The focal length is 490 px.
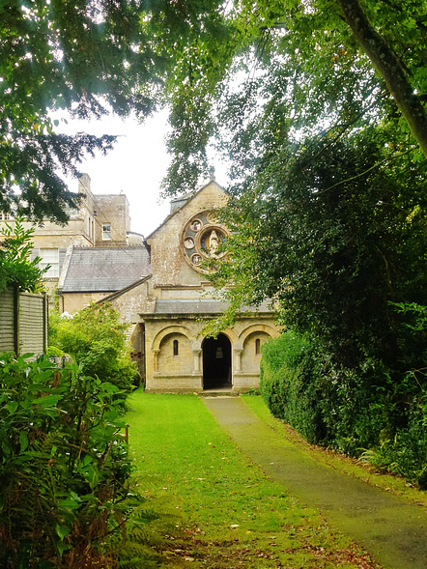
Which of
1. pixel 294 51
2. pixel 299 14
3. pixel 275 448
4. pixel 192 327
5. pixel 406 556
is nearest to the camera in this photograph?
pixel 406 556

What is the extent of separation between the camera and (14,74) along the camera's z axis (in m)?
5.15

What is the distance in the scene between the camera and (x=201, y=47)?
7730 mm

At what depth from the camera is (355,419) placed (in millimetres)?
10173

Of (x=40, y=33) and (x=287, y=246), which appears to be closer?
(x=40, y=33)

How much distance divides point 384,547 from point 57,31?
251 inches

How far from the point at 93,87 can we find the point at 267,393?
48.4 ft

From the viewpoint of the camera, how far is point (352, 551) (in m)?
4.91

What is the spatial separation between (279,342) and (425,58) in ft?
39.5

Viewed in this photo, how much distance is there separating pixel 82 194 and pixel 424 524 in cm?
551

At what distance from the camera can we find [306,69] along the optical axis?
9.24m

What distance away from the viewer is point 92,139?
538 centimetres

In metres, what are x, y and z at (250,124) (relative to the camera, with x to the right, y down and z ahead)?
(0.78, -3.38, 10.45)

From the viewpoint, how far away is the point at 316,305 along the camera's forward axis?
1029 cm

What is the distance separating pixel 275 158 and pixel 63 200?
579 cm

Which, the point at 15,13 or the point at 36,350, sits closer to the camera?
the point at 15,13

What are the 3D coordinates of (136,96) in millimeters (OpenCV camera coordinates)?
(-835, -2049, 5412)

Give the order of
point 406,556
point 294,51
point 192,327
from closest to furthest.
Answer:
point 406,556 < point 294,51 < point 192,327

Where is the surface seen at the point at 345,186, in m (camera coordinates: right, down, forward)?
(2.64, -1.95, 9.89)

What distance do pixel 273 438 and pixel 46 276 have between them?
27.1 m

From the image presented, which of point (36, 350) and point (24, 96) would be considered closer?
point (24, 96)

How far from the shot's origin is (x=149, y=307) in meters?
26.9

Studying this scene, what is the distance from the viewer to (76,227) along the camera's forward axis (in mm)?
38437
